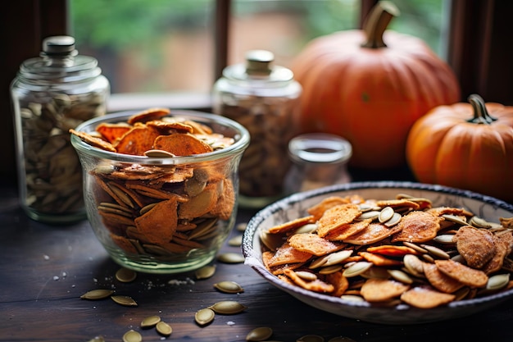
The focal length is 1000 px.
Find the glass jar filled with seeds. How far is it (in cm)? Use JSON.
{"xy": [48, 126], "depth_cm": 76.1}
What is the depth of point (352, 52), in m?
0.871
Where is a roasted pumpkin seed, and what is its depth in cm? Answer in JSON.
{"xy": [228, 307], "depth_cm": 66.3}
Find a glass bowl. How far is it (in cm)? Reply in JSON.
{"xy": [161, 198], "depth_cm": 66.5}
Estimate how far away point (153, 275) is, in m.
0.705
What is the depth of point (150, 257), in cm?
69.0
